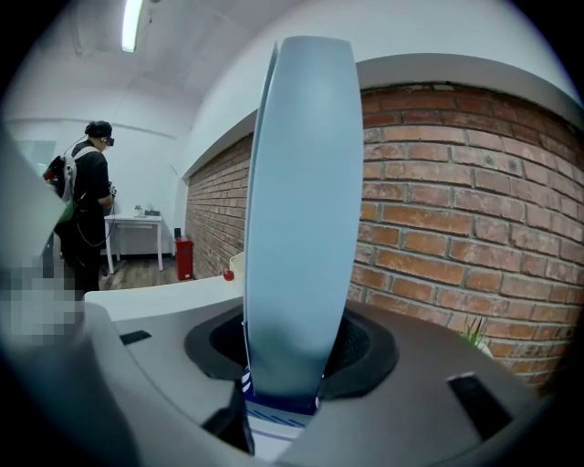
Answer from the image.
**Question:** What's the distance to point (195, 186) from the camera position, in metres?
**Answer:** 1.579 metres

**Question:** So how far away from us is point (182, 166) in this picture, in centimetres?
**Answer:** 187.8 centimetres

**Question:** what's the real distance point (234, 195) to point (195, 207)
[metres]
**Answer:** 1.072 metres

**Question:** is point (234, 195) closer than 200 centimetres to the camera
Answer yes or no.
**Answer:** yes

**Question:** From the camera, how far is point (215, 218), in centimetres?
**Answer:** 101.5 centimetres

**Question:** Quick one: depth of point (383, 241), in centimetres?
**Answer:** 32.3 centimetres

